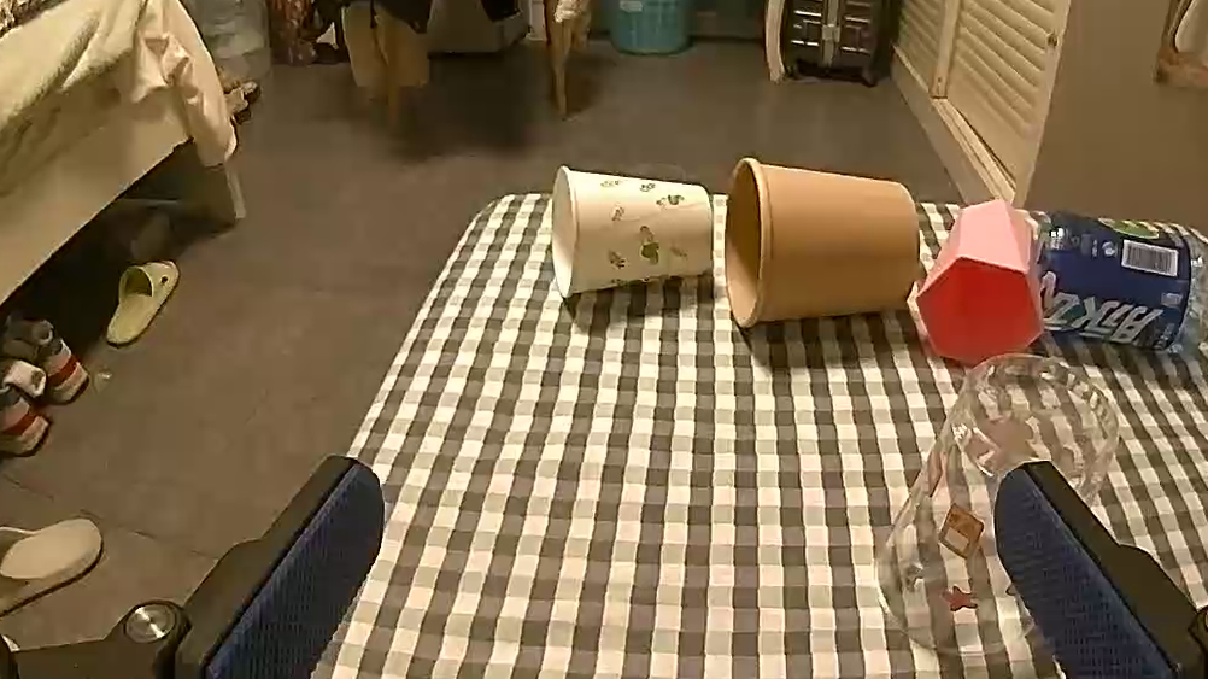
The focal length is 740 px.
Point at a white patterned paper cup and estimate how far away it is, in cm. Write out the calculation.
Pixel: (629, 228)
Endpoints: (631, 283), (636, 177)
Span in pixels = sqrt((636 - 631)^2 + (283 - 177)^2) = 106 px
Real span: about 5.9 cm
Distance from the camera = focal length * real span / span in pixels = 740 * 5.9 / 106 = 41.2 cm
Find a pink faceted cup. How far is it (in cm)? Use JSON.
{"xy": [981, 285], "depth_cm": 36.0}
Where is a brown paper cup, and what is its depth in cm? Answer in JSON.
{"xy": [816, 241], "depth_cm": 36.8}
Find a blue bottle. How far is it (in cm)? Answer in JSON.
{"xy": [1125, 281], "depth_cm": 36.2}
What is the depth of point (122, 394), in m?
0.99
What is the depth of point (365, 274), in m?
1.34
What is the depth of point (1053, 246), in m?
0.38
